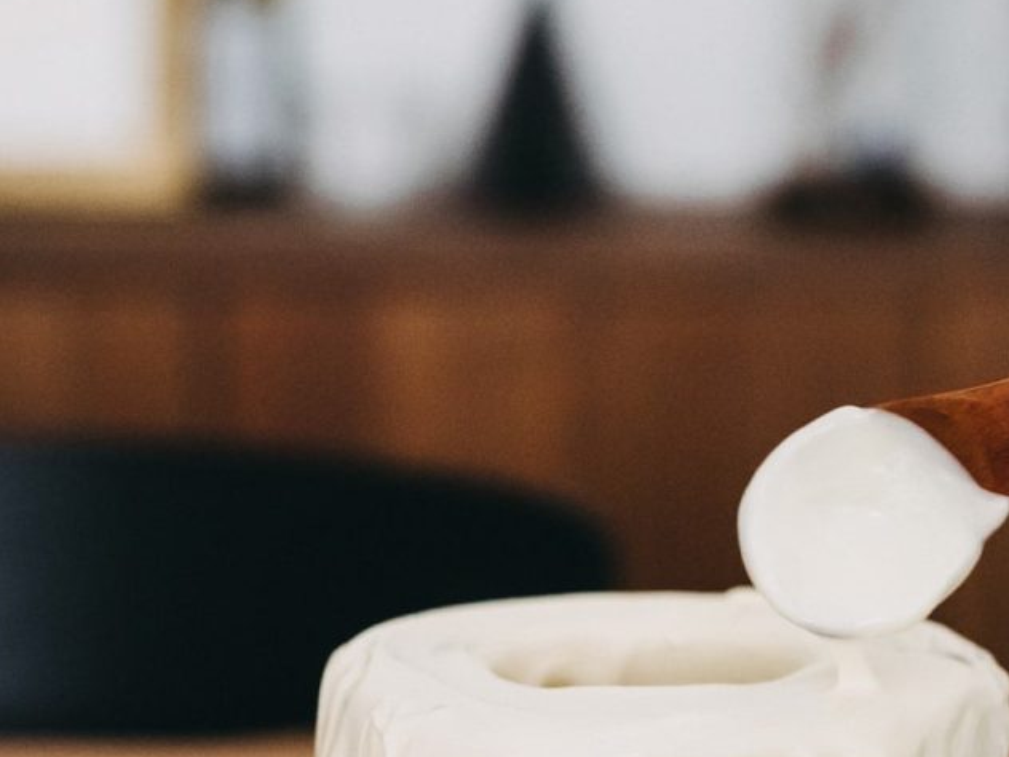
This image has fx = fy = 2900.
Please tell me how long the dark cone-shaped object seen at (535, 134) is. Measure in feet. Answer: 0.4 feet
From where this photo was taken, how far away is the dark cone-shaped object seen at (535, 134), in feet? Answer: 4.8 feet
